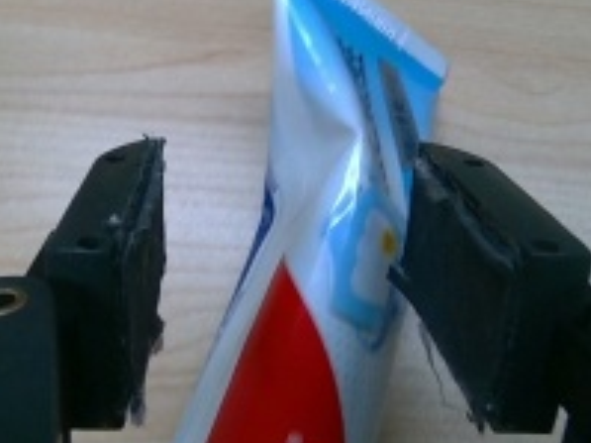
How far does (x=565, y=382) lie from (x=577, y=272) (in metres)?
0.013

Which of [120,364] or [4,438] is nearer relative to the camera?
[4,438]

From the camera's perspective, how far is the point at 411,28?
17.9 cm

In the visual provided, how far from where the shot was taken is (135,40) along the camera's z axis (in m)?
0.186

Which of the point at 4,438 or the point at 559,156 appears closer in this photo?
the point at 4,438

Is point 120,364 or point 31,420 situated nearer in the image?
point 31,420

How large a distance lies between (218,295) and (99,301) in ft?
0.262

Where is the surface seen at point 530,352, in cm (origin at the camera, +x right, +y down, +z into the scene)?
(2.7, 1.5, 7.8)

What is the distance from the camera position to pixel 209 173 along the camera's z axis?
0.166 metres

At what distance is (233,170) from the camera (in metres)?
0.166

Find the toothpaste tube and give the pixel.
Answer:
(304, 307)

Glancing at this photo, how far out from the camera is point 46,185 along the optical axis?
0.551 feet

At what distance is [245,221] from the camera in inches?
6.30

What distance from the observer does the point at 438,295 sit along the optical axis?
0.094 m

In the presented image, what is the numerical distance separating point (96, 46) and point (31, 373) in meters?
0.148

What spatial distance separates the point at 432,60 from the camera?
167 mm

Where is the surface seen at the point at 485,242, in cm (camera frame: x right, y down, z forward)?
(2.3, 0.2, 8.2)

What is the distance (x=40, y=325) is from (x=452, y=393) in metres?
0.100
